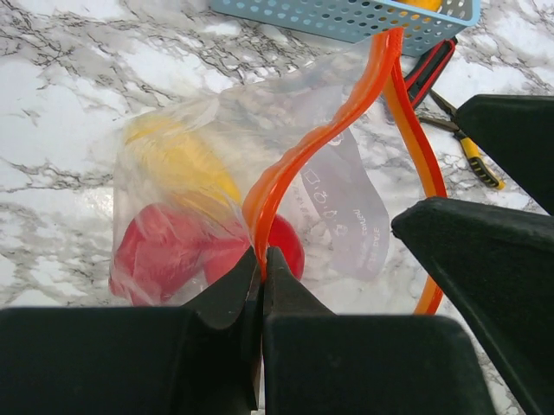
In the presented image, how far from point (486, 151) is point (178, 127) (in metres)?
0.263

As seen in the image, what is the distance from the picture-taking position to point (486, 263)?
7.5 centimetres

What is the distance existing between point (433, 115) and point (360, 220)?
184 millimetres

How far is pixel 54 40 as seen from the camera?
0.318 m

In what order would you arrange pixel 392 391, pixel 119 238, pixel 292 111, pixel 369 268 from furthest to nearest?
1. pixel 369 268
2. pixel 292 111
3. pixel 119 238
4. pixel 392 391

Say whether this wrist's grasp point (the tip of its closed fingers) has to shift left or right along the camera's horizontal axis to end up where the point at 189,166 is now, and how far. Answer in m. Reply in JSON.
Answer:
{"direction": "left", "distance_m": 0.076}

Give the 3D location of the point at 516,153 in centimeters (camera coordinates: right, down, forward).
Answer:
(9.9, -2.4, 14.1)

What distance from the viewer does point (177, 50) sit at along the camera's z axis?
0.351 meters

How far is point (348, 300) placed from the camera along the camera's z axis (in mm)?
379

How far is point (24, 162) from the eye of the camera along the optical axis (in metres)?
0.301

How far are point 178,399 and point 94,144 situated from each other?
33.6 cm

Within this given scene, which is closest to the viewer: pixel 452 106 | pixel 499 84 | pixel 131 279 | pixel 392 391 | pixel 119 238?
pixel 392 391

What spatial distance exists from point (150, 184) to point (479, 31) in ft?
1.623

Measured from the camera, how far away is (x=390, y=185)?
40.9cm

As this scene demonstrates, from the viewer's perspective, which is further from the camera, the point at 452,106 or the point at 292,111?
the point at 452,106

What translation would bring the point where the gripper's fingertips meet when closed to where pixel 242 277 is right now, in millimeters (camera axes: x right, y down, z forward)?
(-5, 1, -48)

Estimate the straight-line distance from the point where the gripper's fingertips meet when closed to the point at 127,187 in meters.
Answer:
0.221

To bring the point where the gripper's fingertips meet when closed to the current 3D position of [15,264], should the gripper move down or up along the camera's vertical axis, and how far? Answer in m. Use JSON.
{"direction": "down", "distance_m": 0.028}

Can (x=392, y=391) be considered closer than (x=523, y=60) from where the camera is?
Yes

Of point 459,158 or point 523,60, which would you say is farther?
point 523,60

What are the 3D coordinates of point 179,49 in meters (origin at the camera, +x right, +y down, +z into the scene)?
(-0.104, -0.169, 0.352)

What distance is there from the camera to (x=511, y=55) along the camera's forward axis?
1.611ft

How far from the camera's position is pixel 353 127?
15.83 inches

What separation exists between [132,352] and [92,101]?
35.6cm

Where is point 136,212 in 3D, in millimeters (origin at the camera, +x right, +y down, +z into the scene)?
(-131, 1, 310)

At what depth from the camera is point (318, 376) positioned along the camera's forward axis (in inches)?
1.14

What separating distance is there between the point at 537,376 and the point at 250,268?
0.079 metres
